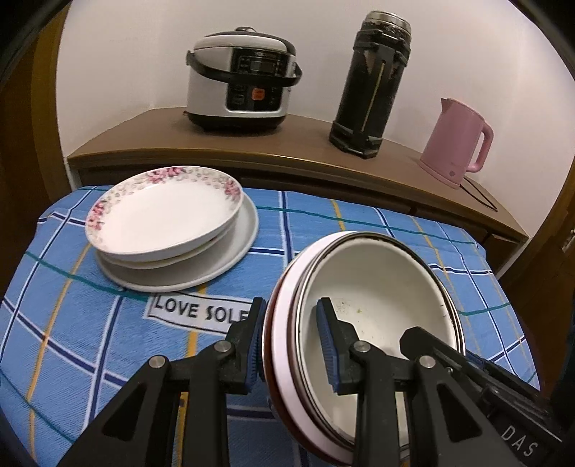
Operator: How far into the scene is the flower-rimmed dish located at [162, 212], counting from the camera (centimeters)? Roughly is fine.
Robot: Depth: 23 centimeters.
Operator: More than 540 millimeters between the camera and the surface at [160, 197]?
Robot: no
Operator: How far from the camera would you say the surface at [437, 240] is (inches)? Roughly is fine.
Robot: Around 13 inches.
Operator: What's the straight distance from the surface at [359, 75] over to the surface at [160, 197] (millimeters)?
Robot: Around 398 millimeters, point to point.
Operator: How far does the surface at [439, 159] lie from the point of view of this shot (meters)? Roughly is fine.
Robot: Its depth is about 0.44 meters.
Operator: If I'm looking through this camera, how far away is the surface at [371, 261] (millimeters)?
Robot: The depth is 125 millimeters.
